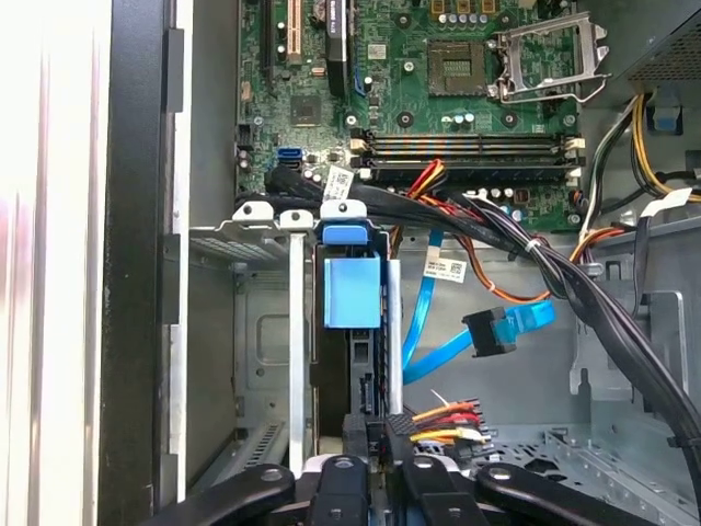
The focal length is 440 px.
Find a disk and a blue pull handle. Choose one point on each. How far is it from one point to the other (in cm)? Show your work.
Disk: pixel (351, 289), depth ≈ 16.4 cm
Blue pull handle: pixel (342, 232), depth ≈ 16.2 cm
Difference across the image ≈ 2.1 cm
Depth difference = 16.4 − 16.2 = 0.2 cm
Distance = √(difference across the image² + depth difference²) = √(2.1² + 0.2²) = 2.1 cm
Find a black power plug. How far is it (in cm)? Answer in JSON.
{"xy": [363, 370], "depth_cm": 16.7}
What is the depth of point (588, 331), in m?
0.261
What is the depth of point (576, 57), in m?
0.300
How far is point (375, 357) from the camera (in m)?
0.169
